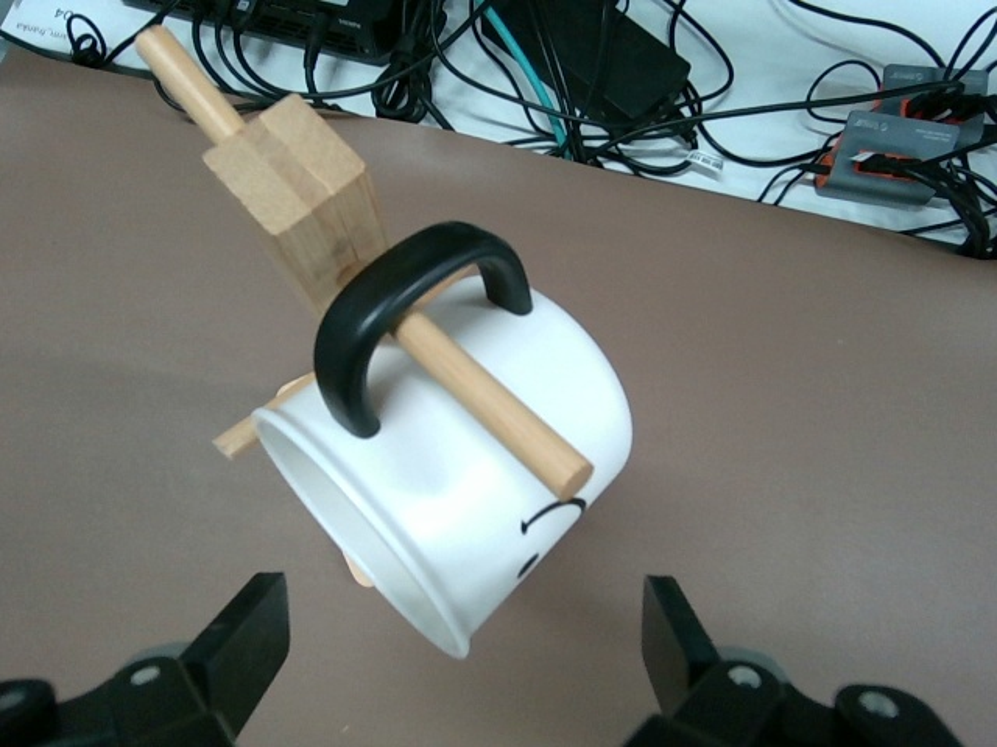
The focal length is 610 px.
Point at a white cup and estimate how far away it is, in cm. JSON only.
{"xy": [427, 501], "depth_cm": 14.8}
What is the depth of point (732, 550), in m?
0.442
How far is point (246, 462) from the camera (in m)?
0.441
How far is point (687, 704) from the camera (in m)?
0.096
